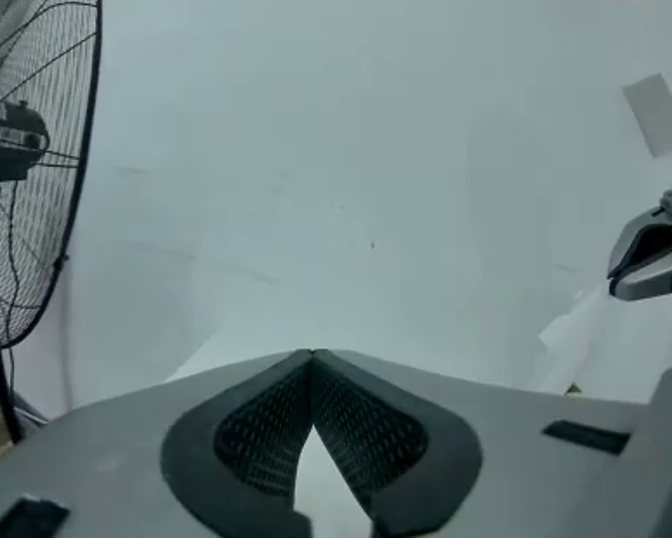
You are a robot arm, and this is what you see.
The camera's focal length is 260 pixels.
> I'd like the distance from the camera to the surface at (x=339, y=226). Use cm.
48.2 centimeters
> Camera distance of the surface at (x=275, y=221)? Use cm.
47.4 centimeters
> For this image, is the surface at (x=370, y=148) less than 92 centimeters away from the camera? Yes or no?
yes
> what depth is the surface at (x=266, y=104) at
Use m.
0.435 meters
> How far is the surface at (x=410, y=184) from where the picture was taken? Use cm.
47.5 centimeters
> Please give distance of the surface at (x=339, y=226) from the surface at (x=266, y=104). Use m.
0.282 meters
